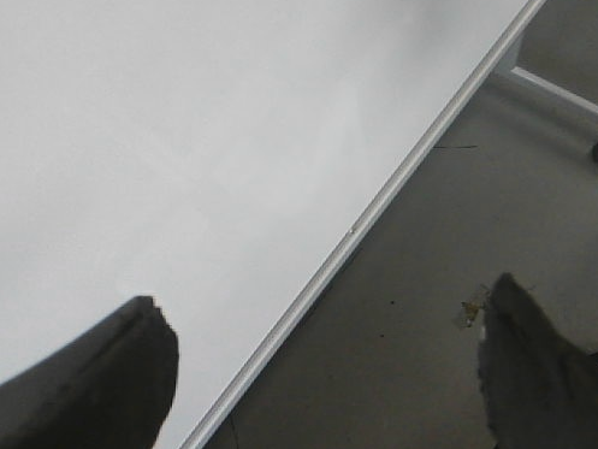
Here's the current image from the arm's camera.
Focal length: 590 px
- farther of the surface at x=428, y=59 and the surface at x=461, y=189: The surface at x=461, y=189.
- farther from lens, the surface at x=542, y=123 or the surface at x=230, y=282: The surface at x=542, y=123.
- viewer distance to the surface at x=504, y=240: 109.1 cm.
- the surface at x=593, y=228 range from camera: 107.4 cm.
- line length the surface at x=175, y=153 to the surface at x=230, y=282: 10.5 cm.
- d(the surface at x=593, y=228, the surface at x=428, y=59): 74.8 cm.
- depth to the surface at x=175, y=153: 38.1 cm.
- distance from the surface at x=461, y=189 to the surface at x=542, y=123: 22.0 cm.
